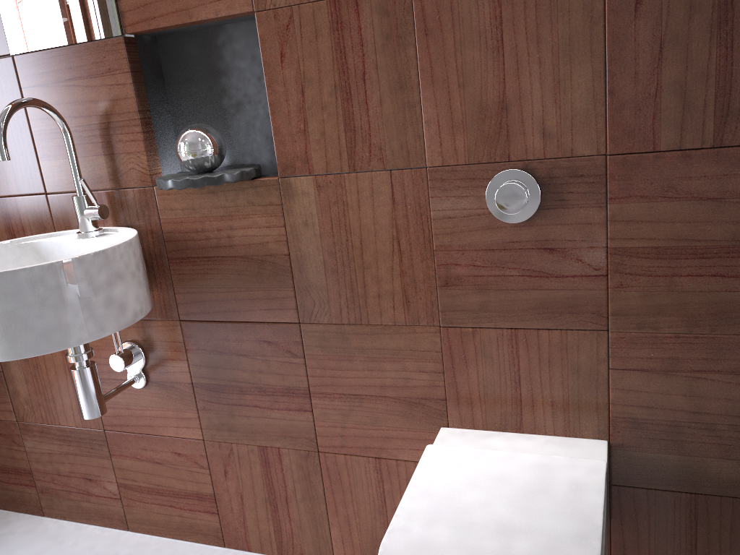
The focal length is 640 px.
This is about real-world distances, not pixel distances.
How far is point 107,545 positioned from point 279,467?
61 cm

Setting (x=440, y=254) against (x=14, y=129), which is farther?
(x=14, y=129)

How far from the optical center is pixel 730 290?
1.07 m

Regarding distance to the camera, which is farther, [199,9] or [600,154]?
[199,9]

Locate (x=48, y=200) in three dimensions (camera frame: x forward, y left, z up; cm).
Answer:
(154, 77, 19)

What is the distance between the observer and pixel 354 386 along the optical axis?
4.58 feet

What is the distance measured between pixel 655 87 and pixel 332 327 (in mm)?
760

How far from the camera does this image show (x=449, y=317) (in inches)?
49.9

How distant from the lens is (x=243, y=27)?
137cm

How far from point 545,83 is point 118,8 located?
2.91ft

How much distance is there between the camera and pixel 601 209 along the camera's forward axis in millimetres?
1111

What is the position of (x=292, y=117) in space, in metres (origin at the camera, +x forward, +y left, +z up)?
(1.26, 0.15, 0.32)

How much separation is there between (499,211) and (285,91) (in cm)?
48

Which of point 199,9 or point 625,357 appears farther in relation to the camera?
point 199,9

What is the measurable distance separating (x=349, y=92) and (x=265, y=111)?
276 millimetres

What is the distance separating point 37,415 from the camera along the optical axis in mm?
1786

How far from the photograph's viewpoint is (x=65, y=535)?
1814mm

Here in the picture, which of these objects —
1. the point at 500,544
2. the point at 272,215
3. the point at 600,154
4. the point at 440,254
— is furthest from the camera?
the point at 272,215

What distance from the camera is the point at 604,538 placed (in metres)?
0.97

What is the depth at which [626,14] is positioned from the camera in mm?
1008

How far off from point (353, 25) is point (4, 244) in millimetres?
933

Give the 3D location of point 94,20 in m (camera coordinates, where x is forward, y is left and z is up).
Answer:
(1.35, 0.58, 0.54)

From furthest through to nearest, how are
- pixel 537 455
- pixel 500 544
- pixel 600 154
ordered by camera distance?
pixel 537 455 → pixel 600 154 → pixel 500 544
